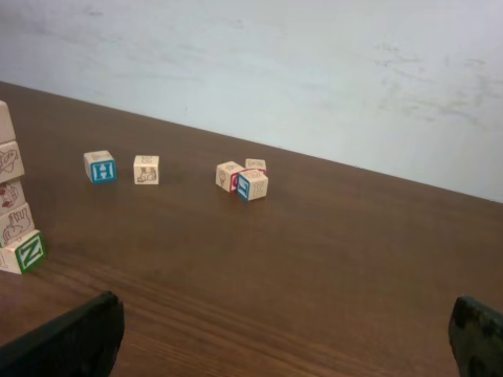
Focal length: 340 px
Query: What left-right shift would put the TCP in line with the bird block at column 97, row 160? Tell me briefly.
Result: I'd say 24.5 centimetres left.
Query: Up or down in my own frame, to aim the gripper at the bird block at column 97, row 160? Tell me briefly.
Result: You'd move down.
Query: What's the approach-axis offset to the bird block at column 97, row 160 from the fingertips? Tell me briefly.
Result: 34.0 centimetres along the approach axis.
